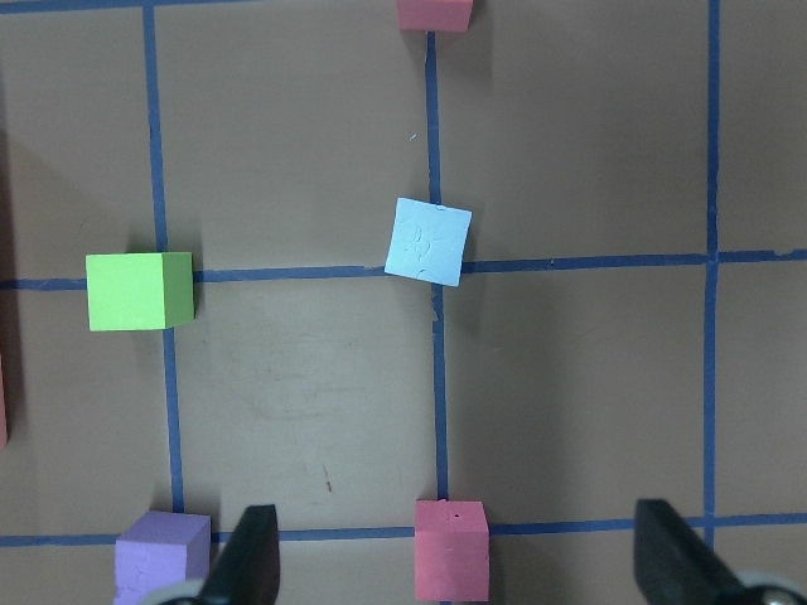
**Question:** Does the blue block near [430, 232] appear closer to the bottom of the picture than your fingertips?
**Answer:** No.

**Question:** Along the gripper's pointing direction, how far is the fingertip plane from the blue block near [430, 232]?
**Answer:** The blue block near [430, 232] is 31cm ahead.

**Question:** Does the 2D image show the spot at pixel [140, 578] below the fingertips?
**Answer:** Yes.

